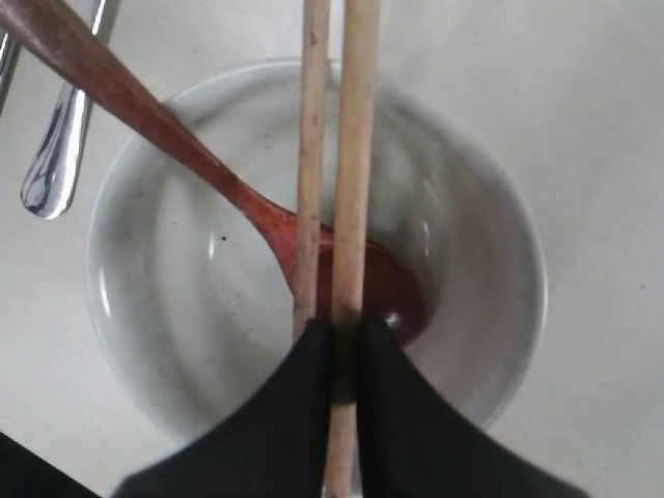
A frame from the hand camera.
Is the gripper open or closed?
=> Closed around an object
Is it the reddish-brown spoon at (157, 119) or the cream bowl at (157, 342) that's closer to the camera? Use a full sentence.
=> Between the reddish-brown spoon at (157, 119) and the cream bowl at (157, 342), the lens is nearest to the reddish-brown spoon.
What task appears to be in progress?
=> The gripper appears to be picking up or placing a chopstick at a bowl that contains a spoon.
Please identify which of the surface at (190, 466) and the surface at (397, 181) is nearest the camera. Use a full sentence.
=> Between the surface at (190, 466) and the surface at (397, 181), the one closer to the camera is the surface at (190, 466).
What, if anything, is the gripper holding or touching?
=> A light wooden chopstick
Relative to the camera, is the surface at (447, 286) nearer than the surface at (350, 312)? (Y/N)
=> N
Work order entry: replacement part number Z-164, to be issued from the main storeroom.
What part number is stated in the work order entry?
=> Z-164
